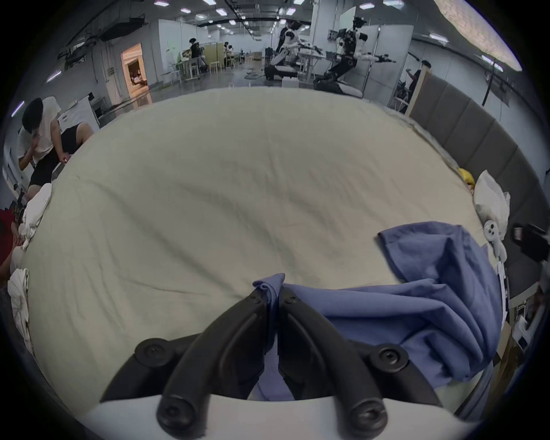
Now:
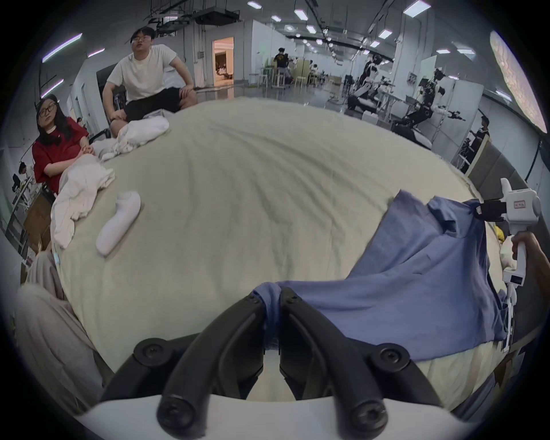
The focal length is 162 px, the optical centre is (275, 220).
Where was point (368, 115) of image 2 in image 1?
[287, 81]
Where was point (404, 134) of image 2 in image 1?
[329, 89]
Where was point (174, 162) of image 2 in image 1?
[47, 242]
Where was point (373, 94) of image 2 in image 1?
[294, 59]
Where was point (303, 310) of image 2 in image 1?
on the gripper
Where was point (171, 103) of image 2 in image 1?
[72, 144]
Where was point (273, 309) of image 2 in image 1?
on the gripper
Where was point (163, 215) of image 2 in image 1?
out of view
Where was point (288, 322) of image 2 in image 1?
on the gripper
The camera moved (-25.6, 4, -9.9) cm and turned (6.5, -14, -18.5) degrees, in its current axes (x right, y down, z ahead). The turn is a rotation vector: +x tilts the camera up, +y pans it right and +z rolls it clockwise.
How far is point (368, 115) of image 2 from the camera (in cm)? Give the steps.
Same point in image 1: (287, 81)
Lens distortion: too large to triangulate
Depth by eye: about 231.6 cm
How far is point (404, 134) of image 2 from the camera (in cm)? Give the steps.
Same point in image 1: (329, 89)
Lens distortion: too large to triangulate
Depth by eye: about 159.0 cm
